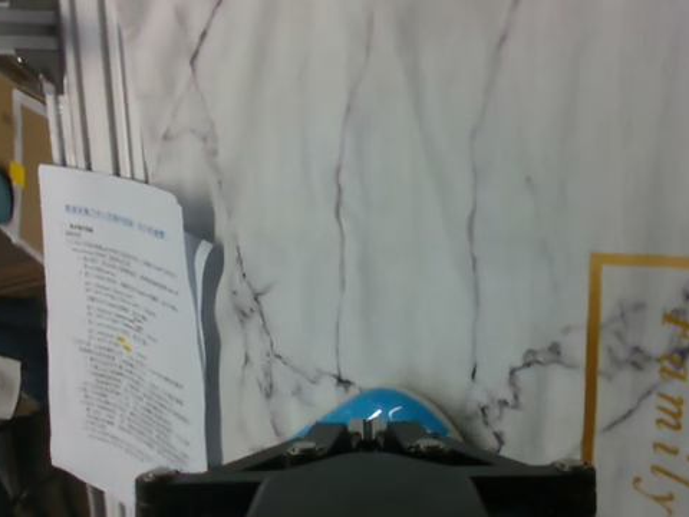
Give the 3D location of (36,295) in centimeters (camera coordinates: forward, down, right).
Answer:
(229.5, 12.5, -105.4)

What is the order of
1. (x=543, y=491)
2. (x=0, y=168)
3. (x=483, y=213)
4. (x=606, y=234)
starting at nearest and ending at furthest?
(x=543, y=491) → (x=606, y=234) → (x=483, y=213) → (x=0, y=168)

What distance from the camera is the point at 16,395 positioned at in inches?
84.54

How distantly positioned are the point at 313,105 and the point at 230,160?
0.270 feet

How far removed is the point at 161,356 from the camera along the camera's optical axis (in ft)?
1.71

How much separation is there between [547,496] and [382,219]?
0.25 meters

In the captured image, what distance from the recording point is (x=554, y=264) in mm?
295

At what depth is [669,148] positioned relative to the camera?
25.3cm

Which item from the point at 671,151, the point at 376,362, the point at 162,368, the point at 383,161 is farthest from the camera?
the point at 162,368

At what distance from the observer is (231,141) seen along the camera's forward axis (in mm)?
419

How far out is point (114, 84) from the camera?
0.49m

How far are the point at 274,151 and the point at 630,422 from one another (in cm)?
24.6

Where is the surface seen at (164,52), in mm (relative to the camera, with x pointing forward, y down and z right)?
(442, -138, -120)

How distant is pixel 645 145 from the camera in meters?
0.26

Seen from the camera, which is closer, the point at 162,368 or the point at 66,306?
the point at 162,368

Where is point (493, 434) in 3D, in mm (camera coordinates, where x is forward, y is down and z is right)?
(338, 92, 78)

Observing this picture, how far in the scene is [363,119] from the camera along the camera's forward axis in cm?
34.9

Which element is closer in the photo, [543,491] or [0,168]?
[543,491]

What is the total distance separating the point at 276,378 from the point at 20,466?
240.6 cm

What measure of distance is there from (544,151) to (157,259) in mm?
311

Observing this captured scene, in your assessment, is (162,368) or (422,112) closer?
(422,112)

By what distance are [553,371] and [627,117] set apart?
0.401 ft

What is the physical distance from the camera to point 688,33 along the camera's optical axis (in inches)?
9.47
